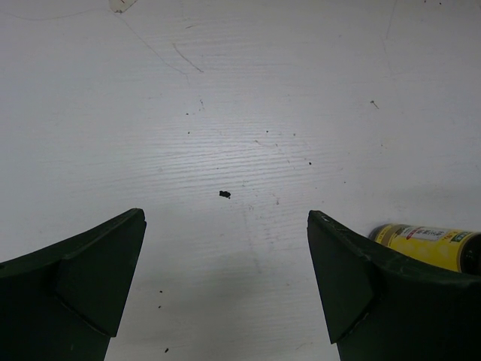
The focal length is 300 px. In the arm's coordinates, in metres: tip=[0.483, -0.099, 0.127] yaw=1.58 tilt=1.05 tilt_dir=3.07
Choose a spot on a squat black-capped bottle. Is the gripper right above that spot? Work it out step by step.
Squat black-capped bottle: pixel (453, 250)
Spot straight below the gripper: (213, 222)
Gap right in the image: about 0.145 m
Gap up in the image: about -0.018 m
Image right, in the arm's axes = (cos(yaw), sin(yaw)) = (cos(1.58), sin(1.58)) = (-0.009, 1.000)
Image up, in the arm's axes = (-sin(yaw), cos(yaw)) = (-1.000, -0.009)
Move = gap right * image right + gap up * image up = 0.145 * (-0.009, 1.000) + (-0.018) * (-1.000, -0.009) = (0.017, 0.145) m
Target = tip + move = (0.483, -0.099) + (0.017, 0.145) = (0.500, 0.046) m
Distance to move = sqrt(0.017^2 + 0.145^2) = 0.146 m
Lined up (within 0.02 m)? 0.146 >= 0.02, so no
